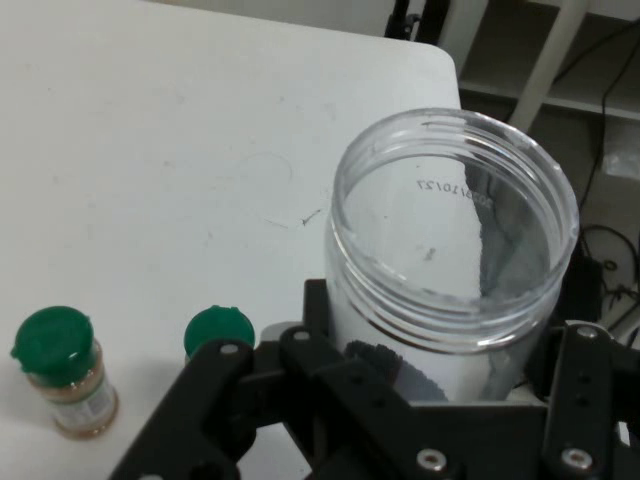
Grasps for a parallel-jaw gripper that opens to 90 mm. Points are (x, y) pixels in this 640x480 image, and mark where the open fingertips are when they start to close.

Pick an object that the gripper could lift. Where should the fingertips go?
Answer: [[4, 393], [120, 336]]

